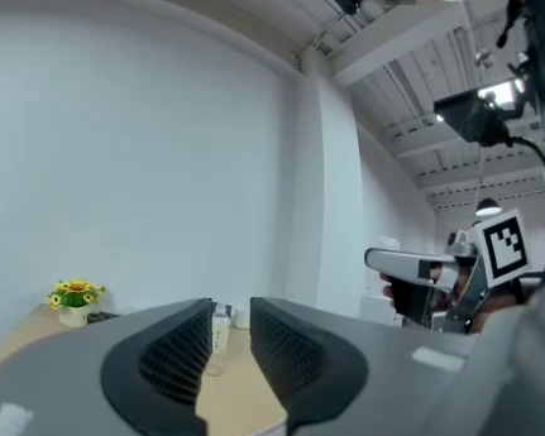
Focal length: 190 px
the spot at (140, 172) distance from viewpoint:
73.9 centimeters
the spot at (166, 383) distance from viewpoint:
6.1 centimeters
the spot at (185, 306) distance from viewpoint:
9.2 centimeters
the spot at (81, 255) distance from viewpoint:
54.3 centimeters
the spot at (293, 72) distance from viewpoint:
153.0 centimeters
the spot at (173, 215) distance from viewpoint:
83.2 centimeters
